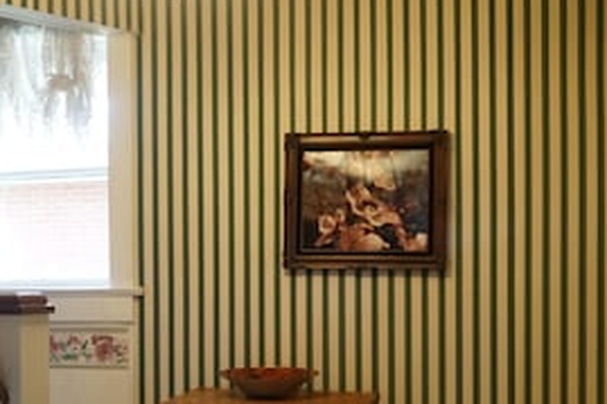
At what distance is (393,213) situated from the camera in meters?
3.58

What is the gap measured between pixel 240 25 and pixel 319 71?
371 millimetres

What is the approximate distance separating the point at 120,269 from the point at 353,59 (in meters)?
1.25

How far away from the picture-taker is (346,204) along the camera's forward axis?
11.9ft

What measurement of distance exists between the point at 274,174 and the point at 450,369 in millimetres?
1022

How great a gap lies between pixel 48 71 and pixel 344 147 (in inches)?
54.8

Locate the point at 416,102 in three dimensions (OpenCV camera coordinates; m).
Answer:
(0.43, -0.37, 3.64)

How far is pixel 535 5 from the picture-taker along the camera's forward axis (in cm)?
359

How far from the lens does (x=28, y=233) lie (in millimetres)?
4008

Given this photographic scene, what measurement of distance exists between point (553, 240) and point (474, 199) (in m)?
0.32

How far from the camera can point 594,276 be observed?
11.4ft

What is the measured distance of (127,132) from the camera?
12.4ft

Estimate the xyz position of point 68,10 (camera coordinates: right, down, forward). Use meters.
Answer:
(-0.94, -0.76, 3.73)

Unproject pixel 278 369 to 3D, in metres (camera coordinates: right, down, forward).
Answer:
(-0.10, 0.64, 3.47)

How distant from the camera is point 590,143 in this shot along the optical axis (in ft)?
11.5

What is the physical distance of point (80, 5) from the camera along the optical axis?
3.74 meters

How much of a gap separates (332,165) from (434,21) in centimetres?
66

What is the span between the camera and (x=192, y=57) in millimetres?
3781
